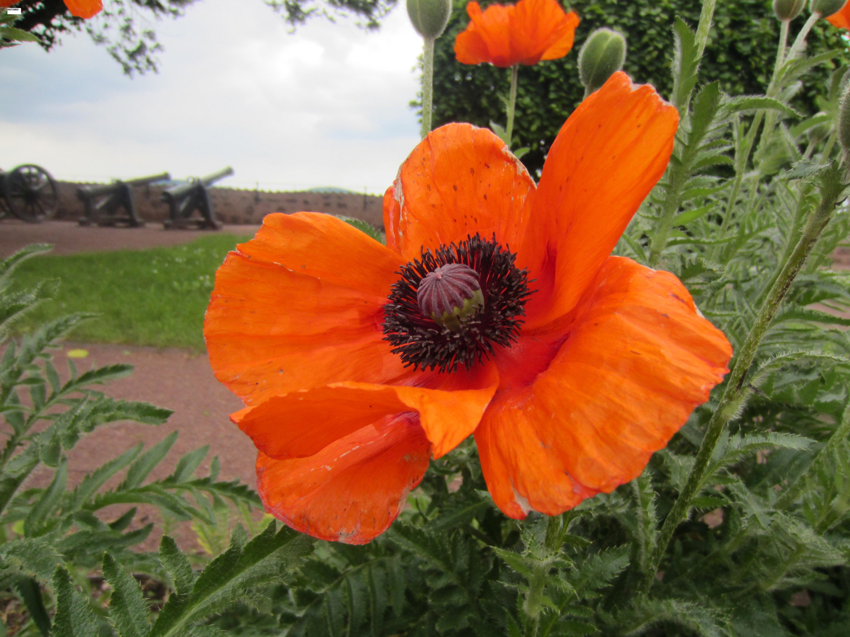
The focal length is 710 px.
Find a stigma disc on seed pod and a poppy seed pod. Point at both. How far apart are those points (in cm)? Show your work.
Stigma disc on seed pod: pixel (450, 295), depth ≈ 24.0 cm
Poppy seed pod: pixel (601, 58), depth ≈ 32.0 cm
Offset across the image ≈ 13.1 cm
Depth offset = 32.0 - 24.0 = 8.0 cm
Straight-line distance = √(offset across the image² + depth offset²) = √(13.1² + 8.0²) = 15.3 cm
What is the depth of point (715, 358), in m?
0.17
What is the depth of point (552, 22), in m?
0.41
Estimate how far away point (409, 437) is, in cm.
22.2
